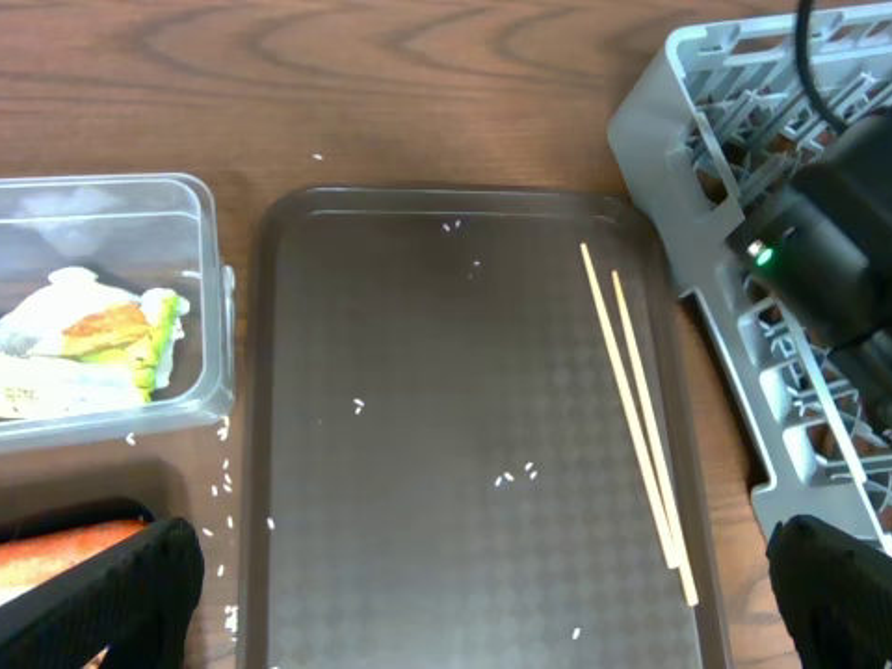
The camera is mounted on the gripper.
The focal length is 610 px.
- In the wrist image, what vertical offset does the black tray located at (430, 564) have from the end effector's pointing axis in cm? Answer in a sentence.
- Nudge it 22.5 centimetres down.
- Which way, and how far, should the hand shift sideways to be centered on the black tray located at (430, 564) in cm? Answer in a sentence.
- I'd say 3.7 centimetres to the left.
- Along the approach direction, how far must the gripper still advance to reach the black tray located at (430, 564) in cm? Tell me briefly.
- About 20.7 centimetres along the axis.
